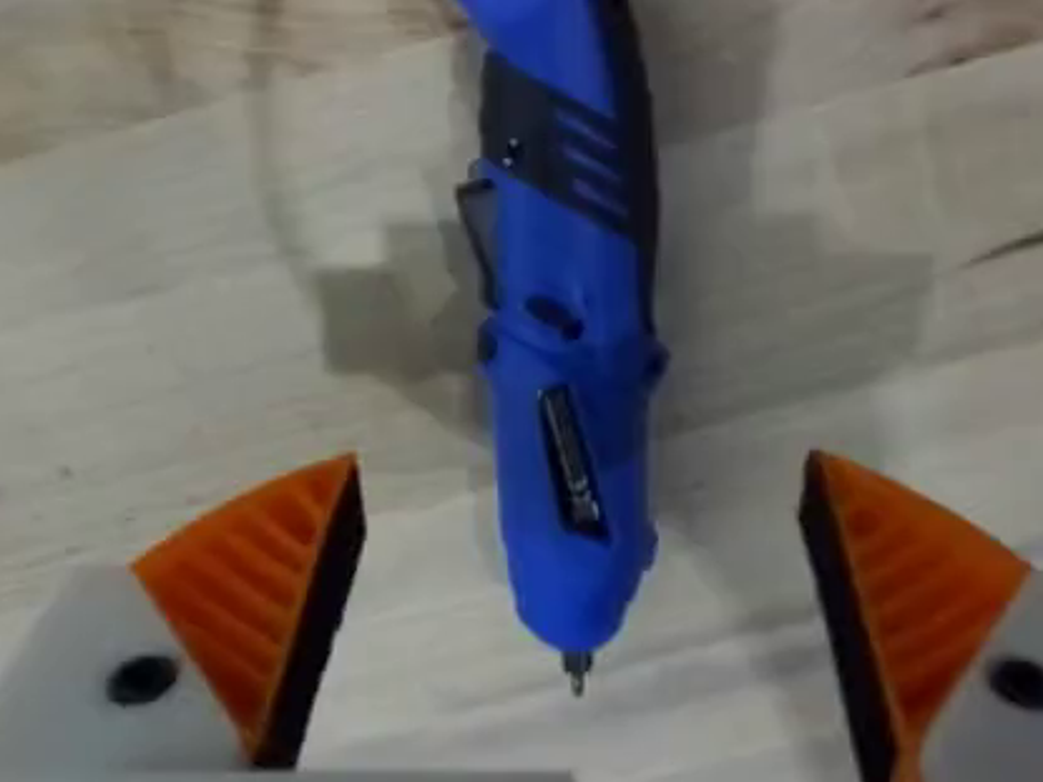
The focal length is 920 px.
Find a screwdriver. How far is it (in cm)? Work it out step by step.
Location: (561, 375)
Opposite edges: (478, 347), (657, 338)
Apparent span = √((657 − 478)² + (347 − 338)²) = 179 px
True span ≈ 5.1 cm
Distance = focal length × true span ÷ apparent span = 920 × 5.1 ÷ 179 = 26.2 cm
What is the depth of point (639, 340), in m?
0.26
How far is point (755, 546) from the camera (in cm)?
32.7
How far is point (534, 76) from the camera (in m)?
0.23
